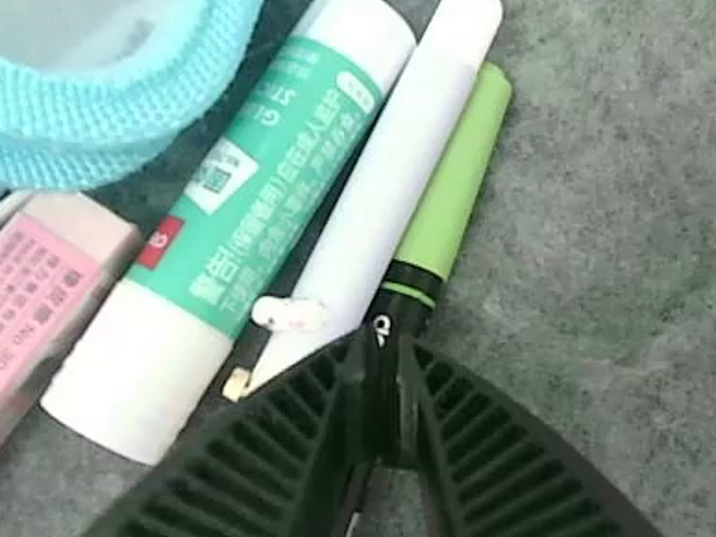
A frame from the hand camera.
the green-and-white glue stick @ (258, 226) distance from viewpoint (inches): 5.5
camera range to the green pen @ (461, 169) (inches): 5.9
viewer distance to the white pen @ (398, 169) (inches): 5.7
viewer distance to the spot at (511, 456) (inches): 4.0
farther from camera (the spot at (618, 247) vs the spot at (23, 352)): spot at (618, 247)
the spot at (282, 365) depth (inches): 5.5
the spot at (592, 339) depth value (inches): 6.0
